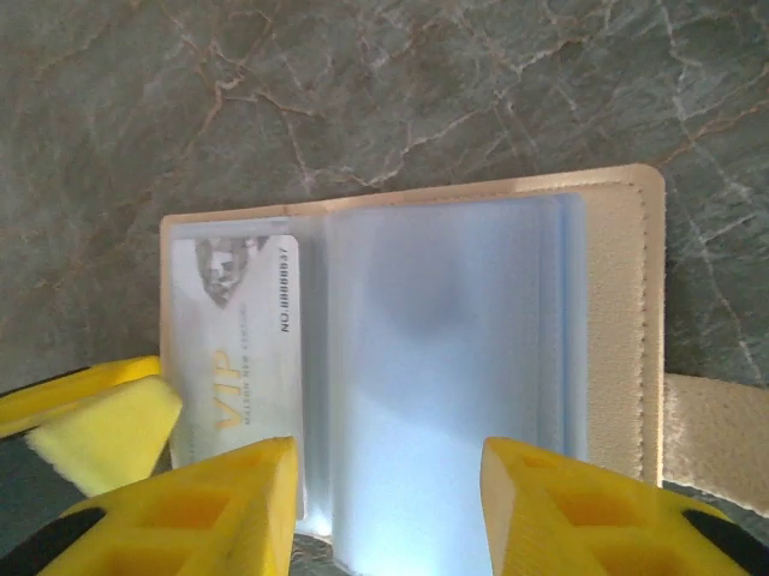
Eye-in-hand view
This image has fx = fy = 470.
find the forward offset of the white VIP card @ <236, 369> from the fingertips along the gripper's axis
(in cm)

5.3 cm.

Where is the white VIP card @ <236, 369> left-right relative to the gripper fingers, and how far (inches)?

1.9 in left.

